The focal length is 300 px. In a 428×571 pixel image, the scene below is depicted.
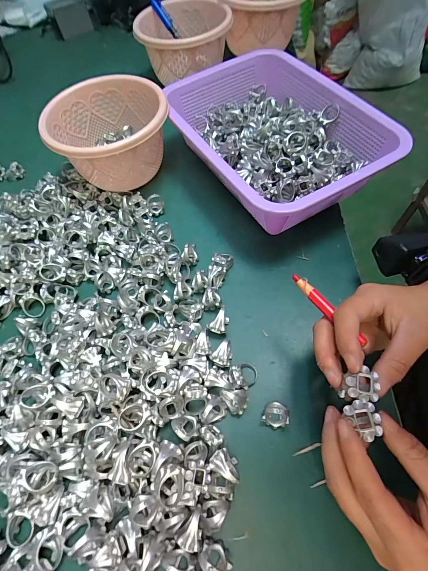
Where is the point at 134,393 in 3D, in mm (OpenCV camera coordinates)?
(-69, 94, 261)

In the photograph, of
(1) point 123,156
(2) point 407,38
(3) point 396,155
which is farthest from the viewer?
(2) point 407,38

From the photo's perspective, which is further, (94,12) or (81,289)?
(94,12)

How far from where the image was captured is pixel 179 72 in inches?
18.80

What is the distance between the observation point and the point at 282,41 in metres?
0.545

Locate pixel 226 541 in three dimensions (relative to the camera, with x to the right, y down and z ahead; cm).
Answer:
(0.9, 19.0, 22.3)

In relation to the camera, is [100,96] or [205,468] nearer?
[205,468]

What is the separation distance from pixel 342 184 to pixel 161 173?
252mm

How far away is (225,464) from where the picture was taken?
9.04 inches

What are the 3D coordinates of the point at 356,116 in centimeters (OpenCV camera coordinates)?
(16.8, -19.9, 35.5)

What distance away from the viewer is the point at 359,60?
1.791m

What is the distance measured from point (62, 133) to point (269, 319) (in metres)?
0.348

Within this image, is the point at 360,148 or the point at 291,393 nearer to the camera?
the point at 291,393

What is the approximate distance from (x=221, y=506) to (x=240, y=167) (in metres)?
0.340

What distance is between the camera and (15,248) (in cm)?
34.1

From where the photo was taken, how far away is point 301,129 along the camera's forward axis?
366mm

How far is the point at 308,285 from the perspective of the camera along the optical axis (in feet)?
0.741

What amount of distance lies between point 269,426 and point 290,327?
9.5cm

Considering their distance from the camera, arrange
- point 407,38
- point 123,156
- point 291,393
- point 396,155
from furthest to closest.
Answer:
point 407,38 > point 123,156 > point 396,155 > point 291,393

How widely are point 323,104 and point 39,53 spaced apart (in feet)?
2.028

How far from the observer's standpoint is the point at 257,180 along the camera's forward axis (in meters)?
0.345

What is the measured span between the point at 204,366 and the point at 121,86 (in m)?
0.374

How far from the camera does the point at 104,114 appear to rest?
0.422 m
